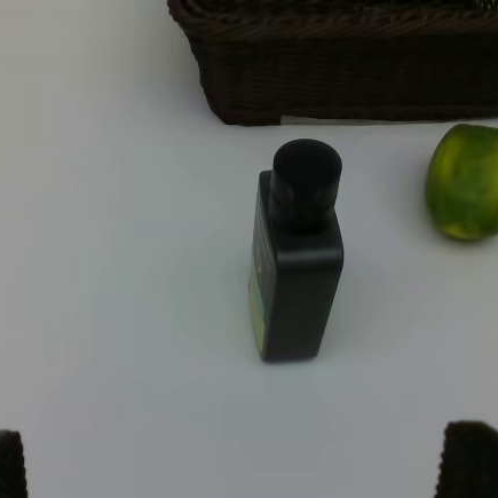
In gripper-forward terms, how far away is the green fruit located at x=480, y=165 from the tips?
About 32.5 centimeters.
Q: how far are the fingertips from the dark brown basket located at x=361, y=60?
About 40.3 centimeters from the dark brown basket located at x=361, y=60.
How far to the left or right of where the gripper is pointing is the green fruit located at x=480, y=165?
16.4 centimeters right, more or less.
